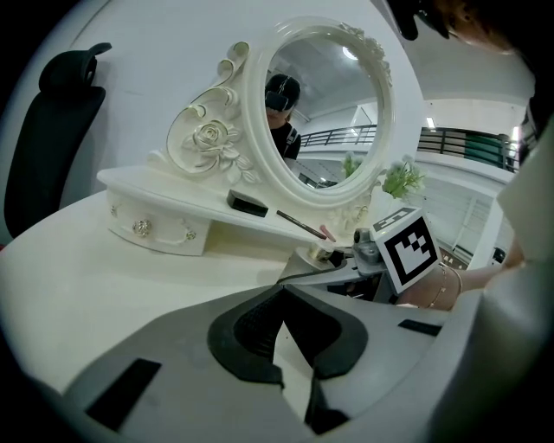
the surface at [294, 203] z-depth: 33.7 cm
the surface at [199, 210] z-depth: 14.6 cm
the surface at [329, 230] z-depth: 42.0 cm
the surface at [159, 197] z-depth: 12.0 cm
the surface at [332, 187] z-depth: 40.7 cm
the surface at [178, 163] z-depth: 20.5 cm
